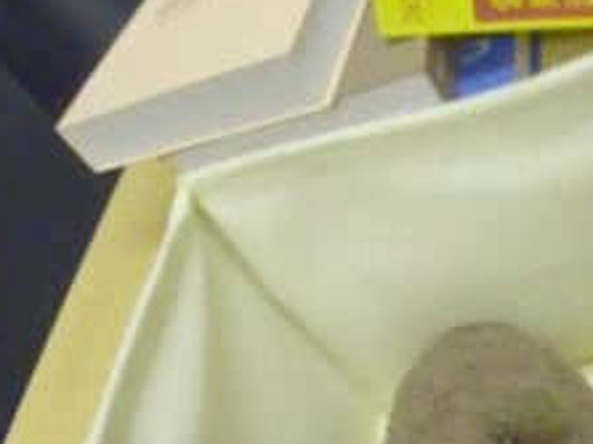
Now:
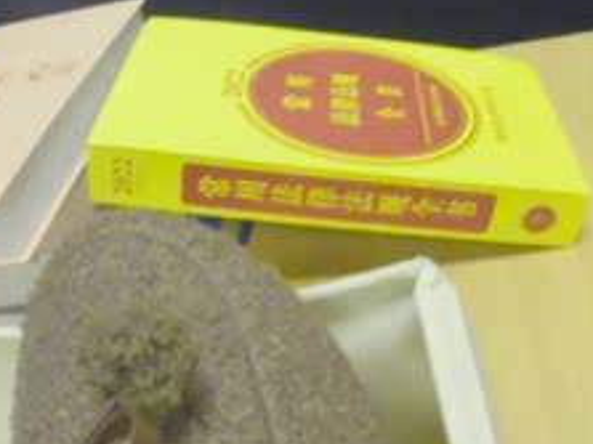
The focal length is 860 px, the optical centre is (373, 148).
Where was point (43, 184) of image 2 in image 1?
[331, 26]
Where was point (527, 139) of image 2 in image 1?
out of view
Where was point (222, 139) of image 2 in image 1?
out of view
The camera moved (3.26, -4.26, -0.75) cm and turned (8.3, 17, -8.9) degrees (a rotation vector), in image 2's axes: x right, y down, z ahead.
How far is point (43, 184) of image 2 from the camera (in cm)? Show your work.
Match in image 1: (331, 26)
Lens distortion: too large to triangulate
Depth ≈ 43.9 cm
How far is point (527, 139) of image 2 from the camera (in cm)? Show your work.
Match in image 1: out of view, so can't triangulate
Depth ≈ 48.3 cm
